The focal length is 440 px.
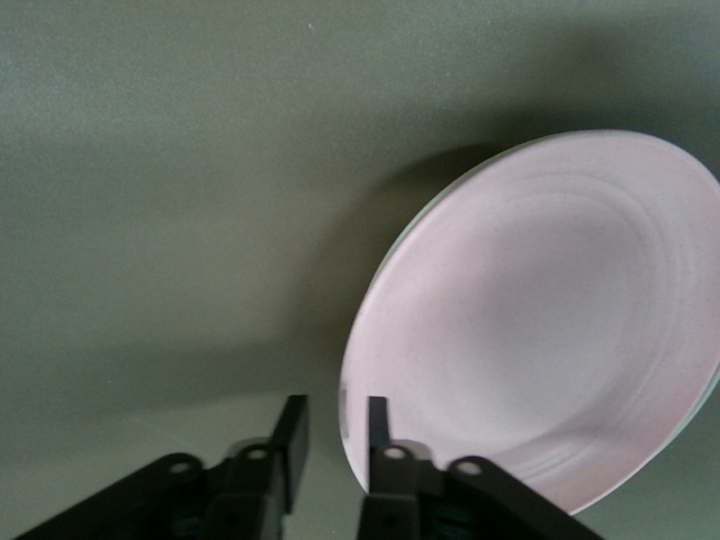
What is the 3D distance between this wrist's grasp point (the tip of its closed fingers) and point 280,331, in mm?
54

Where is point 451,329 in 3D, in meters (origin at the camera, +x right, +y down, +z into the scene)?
(0.040, 0.024, 0.197)

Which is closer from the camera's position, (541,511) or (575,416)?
(541,511)

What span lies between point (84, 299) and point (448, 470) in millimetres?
154

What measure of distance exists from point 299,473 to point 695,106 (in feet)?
0.740

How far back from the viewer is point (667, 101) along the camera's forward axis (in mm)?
190

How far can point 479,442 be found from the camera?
0.719 ft

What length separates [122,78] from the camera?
15.2 centimetres

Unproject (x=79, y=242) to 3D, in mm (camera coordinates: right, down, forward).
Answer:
(-110, -13, 167)

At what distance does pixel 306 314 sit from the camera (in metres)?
0.193

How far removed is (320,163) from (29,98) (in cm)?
10.2

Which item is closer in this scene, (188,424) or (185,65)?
(185,65)

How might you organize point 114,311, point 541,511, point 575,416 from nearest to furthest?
point 541,511
point 114,311
point 575,416

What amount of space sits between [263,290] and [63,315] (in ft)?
0.263

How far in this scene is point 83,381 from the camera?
185 millimetres

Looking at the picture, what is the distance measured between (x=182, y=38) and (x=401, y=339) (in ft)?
0.468

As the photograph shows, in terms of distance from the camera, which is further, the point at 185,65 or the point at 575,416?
the point at 575,416

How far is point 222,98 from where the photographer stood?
0.160 metres

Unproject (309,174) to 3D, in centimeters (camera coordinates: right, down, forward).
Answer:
(-2.1, -4.0, 17.4)

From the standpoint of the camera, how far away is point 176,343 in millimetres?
187

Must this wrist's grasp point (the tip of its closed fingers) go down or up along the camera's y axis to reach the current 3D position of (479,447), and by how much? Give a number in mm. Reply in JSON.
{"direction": "down", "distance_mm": 25}

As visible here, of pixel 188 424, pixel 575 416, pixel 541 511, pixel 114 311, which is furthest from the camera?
pixel 575 416

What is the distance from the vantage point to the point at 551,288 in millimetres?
200

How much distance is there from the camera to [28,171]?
6.16 inches

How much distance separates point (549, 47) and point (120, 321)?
0.681ft

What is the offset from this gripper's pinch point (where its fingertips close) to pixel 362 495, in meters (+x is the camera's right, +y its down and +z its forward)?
(0.010, 0.056, 0.068)

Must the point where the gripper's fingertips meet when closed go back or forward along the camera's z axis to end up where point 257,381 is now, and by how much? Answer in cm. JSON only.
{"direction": "forward", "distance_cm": 3.6}
